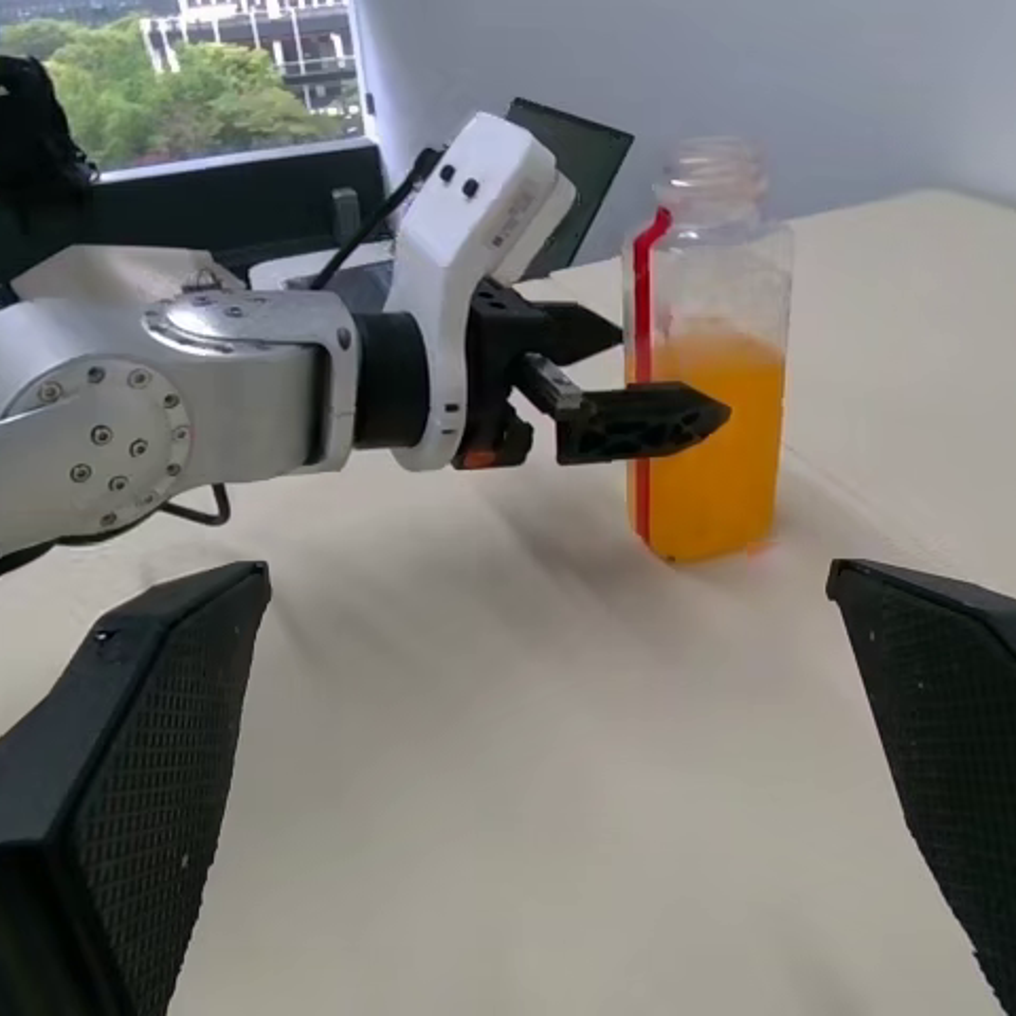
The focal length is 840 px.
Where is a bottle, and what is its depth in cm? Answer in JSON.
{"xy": [710, 265], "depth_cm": 29.5}
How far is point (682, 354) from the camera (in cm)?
31.4
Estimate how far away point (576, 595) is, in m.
0.349
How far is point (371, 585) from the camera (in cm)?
36.6
